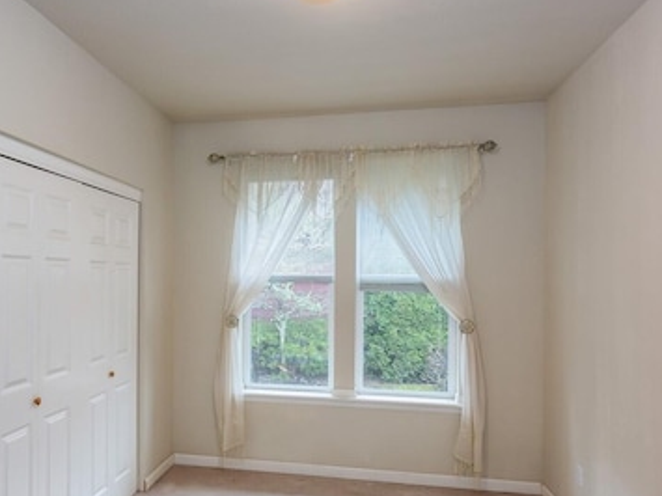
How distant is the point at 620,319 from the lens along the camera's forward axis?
266 cm

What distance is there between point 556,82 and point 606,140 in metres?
0.77

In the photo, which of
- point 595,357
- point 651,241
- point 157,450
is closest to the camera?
point 651,241

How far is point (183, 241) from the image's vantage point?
3874 millimetres

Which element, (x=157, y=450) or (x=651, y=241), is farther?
(x=157, y=450)

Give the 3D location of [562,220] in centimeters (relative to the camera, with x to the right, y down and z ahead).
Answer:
(136, -15, 343)

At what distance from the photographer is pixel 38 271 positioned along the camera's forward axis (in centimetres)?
221

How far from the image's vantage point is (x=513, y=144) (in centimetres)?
380

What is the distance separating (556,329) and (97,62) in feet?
10.3

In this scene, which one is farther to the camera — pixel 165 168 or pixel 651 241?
pixel 165 168

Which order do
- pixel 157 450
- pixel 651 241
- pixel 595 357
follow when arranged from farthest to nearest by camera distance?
pixel 157 450 > pixel 595 357 > pixel 651 241

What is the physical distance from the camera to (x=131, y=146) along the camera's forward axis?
3154 millimetres

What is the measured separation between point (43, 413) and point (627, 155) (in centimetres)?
295

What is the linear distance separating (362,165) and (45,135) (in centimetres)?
219

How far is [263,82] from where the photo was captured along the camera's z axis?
322cm

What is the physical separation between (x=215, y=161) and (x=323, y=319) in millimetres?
1441

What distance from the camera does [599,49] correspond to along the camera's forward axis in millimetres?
2958

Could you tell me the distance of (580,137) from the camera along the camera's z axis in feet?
10.4

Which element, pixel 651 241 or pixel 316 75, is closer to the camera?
pixel 651 241

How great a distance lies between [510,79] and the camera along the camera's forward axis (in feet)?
11.1

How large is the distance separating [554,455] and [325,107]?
8.91ft

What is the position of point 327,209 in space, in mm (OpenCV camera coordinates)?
(-57, -271, 3859)

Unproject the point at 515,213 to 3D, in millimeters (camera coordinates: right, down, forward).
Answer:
(1204, -219, 3774)
